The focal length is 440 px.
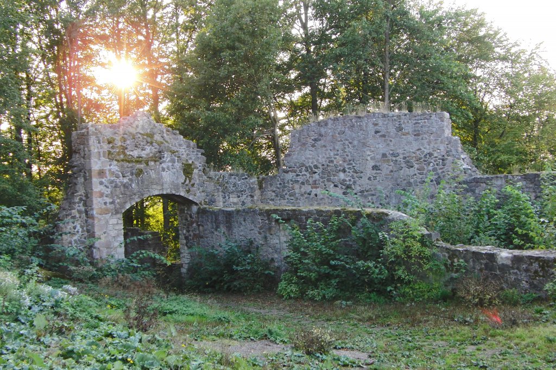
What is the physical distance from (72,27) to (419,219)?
58.9ft

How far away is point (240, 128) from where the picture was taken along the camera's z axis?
1692 cm

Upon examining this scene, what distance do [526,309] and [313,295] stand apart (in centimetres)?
367

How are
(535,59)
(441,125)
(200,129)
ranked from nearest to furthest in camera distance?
(441,125) → (200,129) → (535,59)

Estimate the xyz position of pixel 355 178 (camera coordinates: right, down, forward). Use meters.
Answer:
(2.40, -0.21, 13.67)

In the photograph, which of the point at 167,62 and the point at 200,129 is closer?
the point at 200,129

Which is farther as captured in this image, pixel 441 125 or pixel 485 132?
pixel 485 132

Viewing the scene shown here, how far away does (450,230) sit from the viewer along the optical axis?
8312 mm

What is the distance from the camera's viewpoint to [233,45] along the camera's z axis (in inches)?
665

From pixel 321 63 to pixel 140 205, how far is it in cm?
1111

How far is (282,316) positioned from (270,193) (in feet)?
25.5

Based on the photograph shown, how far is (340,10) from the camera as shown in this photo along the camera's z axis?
19406 millimetres

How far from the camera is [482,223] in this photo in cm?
870

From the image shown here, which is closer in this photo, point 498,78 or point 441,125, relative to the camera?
point 441,125

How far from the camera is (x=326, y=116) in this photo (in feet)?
47.1

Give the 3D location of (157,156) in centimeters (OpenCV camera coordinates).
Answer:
(-326, -77, 1189)

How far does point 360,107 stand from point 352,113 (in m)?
0.46

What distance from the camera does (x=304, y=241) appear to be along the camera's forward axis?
8.90m

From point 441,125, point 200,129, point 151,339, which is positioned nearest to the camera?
point 151,339

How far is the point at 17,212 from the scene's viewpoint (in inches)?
338

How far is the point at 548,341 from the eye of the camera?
4852mm

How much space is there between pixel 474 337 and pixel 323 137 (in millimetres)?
9419

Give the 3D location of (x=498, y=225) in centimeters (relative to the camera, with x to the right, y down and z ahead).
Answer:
(425, 79, 851)
